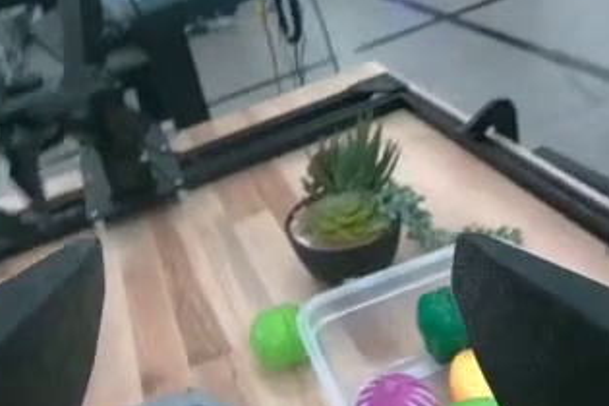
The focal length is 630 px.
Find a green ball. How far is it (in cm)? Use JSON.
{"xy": [277, 343], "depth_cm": 48.4}
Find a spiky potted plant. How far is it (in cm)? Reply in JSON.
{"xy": [341, 225], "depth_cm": 51.9}
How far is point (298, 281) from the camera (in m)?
0.587
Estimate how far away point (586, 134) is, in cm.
212.3
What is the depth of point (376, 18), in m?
3.686
